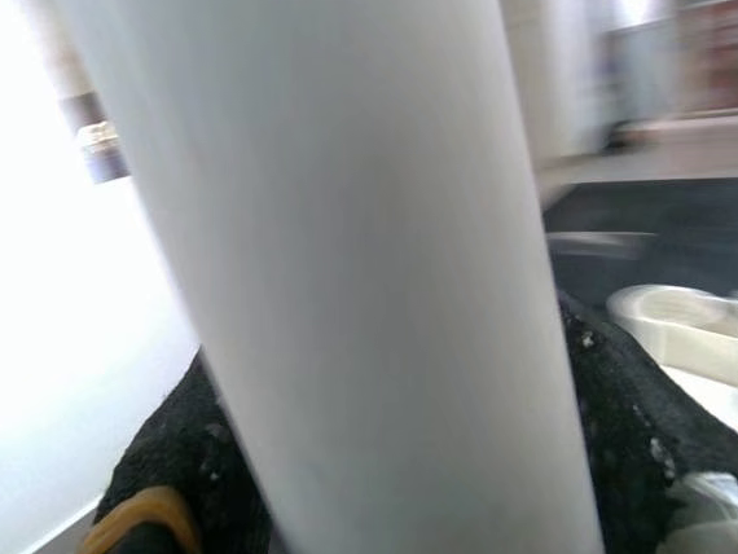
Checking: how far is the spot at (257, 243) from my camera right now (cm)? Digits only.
5.5
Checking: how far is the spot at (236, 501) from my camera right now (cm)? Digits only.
6.2
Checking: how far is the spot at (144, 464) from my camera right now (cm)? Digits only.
6.0
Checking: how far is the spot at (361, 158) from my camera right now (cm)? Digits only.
5.1
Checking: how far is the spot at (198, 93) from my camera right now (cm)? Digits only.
5.2
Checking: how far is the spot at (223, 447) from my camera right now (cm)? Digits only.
6.1
